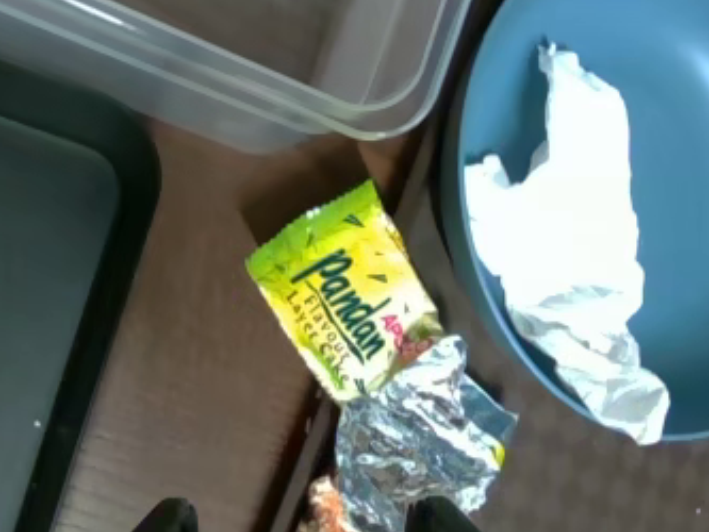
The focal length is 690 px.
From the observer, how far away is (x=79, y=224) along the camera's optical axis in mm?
237

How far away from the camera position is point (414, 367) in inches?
10.24

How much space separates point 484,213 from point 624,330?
0.073 m

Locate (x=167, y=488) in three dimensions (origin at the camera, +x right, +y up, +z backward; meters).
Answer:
(-0.069, -0.082, -0.247)

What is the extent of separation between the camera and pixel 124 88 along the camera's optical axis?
22.3 cm

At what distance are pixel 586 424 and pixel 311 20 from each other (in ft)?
0.694

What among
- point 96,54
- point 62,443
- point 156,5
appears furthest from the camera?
point 156,5

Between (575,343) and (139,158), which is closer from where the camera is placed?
(139,158)

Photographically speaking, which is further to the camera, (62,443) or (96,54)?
(62,443)

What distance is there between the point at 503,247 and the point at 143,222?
0.140m

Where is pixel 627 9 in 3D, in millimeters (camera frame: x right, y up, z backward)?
(118, 111, -312)

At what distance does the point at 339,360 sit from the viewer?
249 millimetres

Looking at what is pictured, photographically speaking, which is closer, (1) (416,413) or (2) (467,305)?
(1) (416,413)

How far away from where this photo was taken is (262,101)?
0.176m

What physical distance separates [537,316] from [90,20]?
196 mm

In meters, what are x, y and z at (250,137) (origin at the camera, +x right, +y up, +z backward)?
(-0.038, 0.046, -0.249)

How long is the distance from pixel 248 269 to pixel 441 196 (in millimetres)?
79

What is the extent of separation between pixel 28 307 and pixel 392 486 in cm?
14.0

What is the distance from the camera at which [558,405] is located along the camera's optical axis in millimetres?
312

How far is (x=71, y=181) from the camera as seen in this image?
9.28 inches

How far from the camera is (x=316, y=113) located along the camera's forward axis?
0.579 feet

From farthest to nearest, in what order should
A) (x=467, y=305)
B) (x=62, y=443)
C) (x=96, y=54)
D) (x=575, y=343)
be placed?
(x=467, y=305) → (x=575, y=343) → (x=62, y=443) → (x=96, y=54)

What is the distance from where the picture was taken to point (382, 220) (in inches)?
10.00
